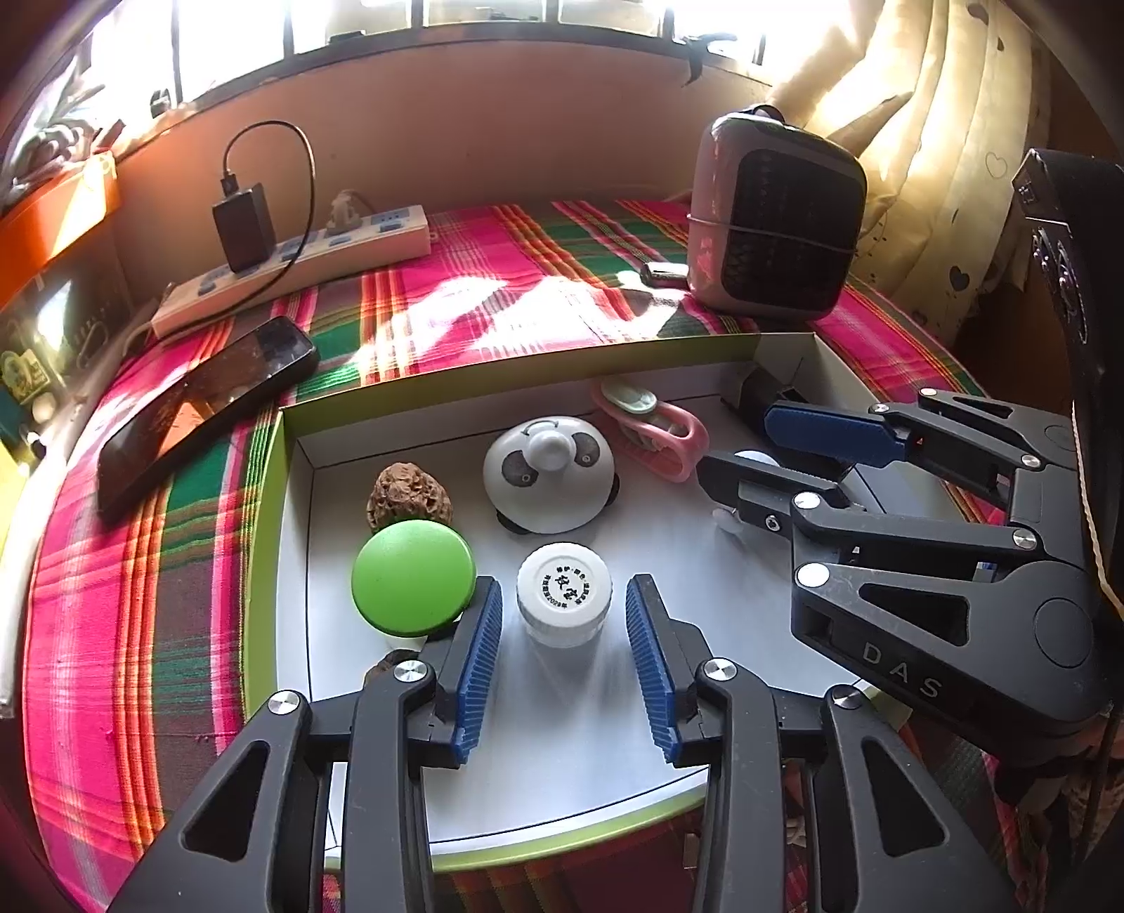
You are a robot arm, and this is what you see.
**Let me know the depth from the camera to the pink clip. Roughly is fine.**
Roughly 15 cm.

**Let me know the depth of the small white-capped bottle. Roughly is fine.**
Roughly 12 cm.

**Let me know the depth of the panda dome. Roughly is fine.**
Roughly 14 cm.

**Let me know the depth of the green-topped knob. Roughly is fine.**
Roughly 10 cm.

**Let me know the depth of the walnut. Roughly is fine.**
Roughly 12 cm.

